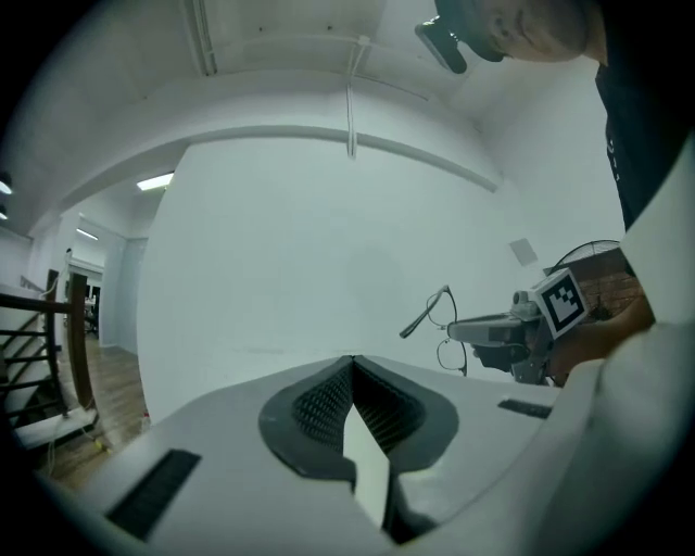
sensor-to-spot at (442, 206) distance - 856 millimeters
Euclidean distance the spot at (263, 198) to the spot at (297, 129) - 491 millimeters
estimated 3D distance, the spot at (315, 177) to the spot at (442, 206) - 736 millimeters
